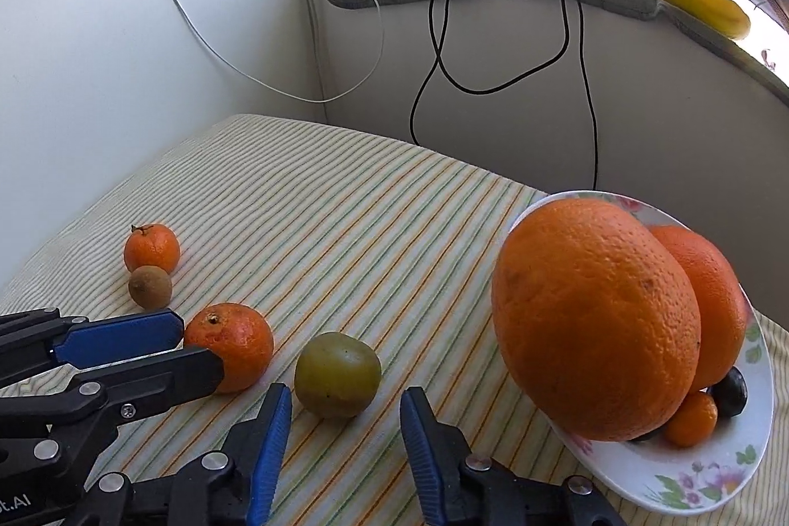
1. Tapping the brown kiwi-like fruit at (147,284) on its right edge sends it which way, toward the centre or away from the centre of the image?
Away from the centre
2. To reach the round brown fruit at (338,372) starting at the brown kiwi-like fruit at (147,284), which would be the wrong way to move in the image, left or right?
Left
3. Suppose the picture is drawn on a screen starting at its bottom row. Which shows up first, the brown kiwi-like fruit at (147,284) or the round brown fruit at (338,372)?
The round brown fruit
